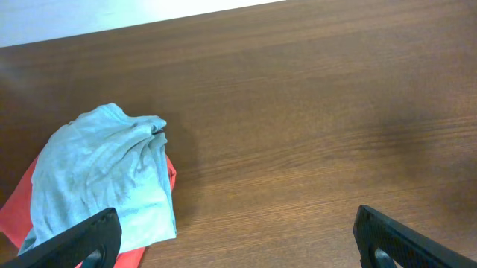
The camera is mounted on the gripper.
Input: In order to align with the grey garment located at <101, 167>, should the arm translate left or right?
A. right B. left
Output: B
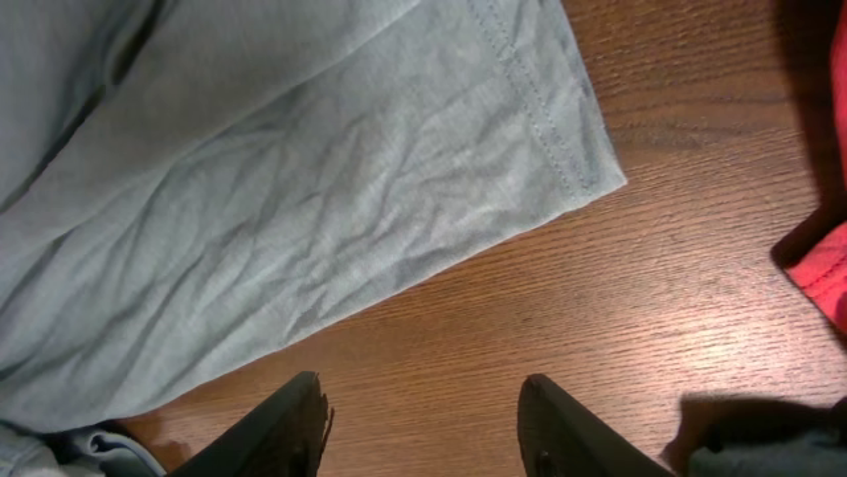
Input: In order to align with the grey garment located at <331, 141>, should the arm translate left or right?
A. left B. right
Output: A
